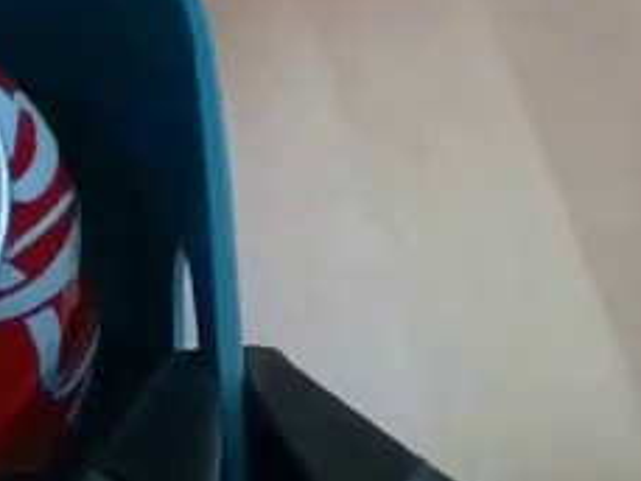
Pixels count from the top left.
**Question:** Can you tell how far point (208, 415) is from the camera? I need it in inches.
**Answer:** around 3.4 inches

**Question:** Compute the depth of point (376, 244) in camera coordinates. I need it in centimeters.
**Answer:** around 23.3 centimeters

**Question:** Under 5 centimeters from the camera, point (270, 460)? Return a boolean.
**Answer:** false

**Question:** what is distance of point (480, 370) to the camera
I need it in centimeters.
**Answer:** around 22.7 centimeters

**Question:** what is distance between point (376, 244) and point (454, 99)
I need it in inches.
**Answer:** around 1.8 inches

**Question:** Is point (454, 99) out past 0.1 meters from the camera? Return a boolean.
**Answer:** true

